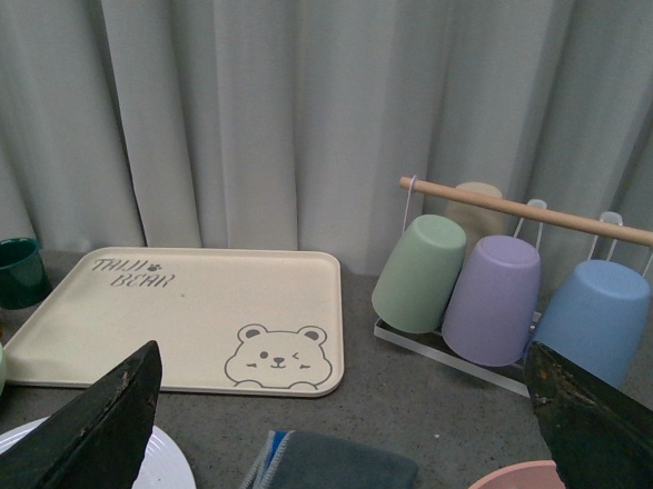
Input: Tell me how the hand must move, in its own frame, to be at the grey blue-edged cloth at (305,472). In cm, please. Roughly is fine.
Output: left: 0 cm, down: 26 cm and forward: 15 cm
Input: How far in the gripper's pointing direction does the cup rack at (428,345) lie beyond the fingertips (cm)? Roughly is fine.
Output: approximately 30 cm
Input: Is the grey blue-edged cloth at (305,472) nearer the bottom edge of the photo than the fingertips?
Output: yes
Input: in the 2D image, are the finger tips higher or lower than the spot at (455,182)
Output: lower
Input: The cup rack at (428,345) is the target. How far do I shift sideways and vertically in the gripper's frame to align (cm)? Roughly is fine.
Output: right: 14 cm and down: 26 cm
